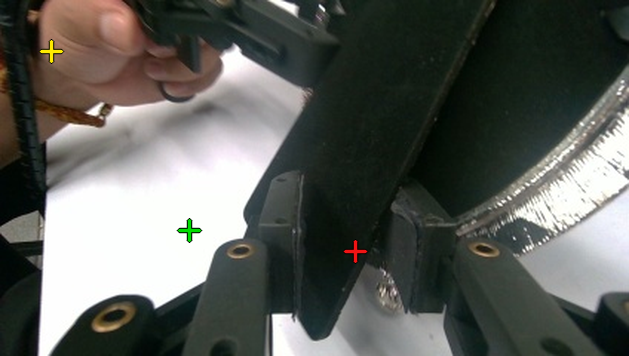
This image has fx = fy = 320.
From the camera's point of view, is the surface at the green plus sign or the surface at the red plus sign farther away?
surface at the green plus sign

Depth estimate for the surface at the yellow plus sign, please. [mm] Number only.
176

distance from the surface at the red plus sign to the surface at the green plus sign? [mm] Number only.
122

